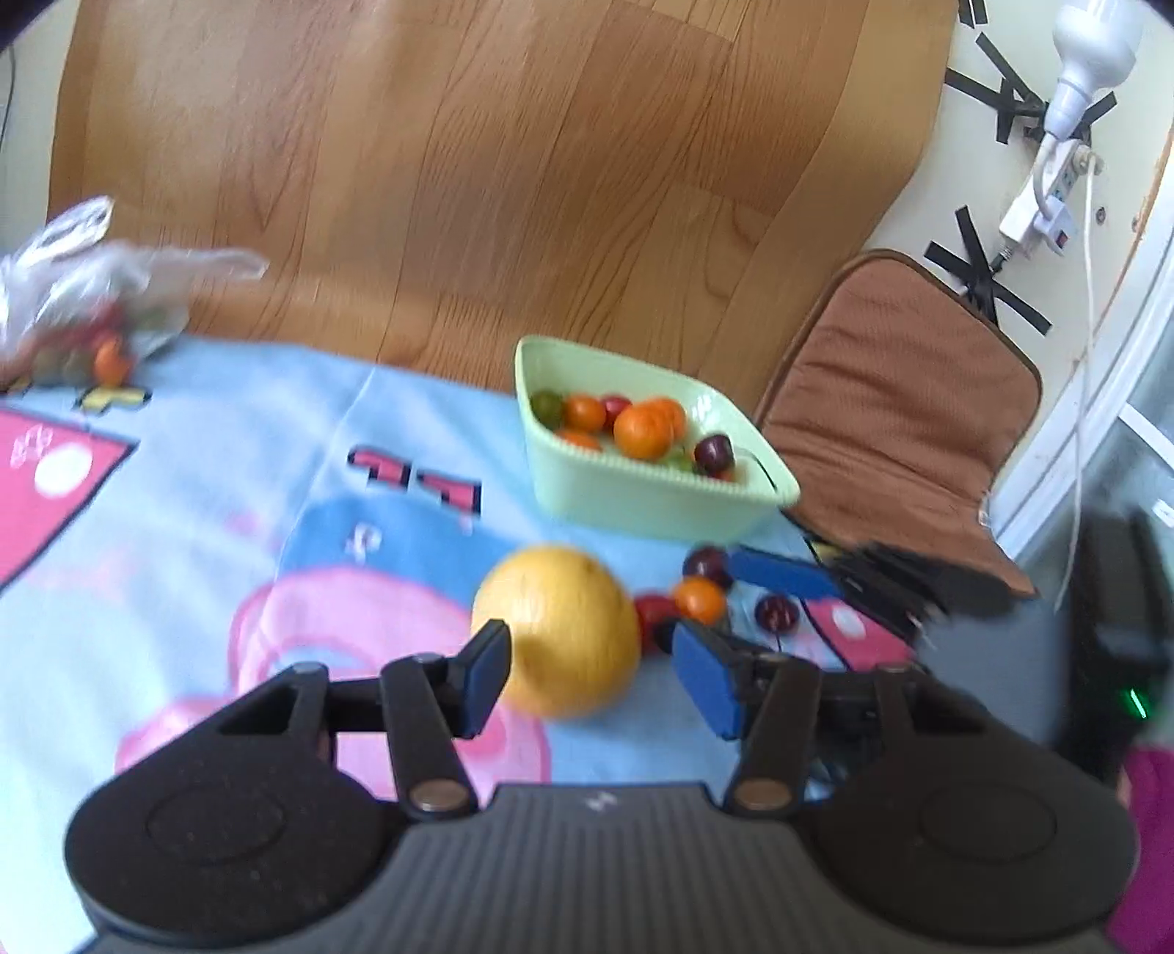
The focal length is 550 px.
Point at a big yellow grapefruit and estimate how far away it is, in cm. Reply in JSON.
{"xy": [572, 621], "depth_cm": 17.6}
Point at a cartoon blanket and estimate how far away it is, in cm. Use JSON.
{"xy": [266, 508], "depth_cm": 22.7}
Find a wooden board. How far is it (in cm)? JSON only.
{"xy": [654, 180], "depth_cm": 34.7}
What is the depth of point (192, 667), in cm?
15.3
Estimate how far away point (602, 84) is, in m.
0.292
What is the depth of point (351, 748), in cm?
15.9
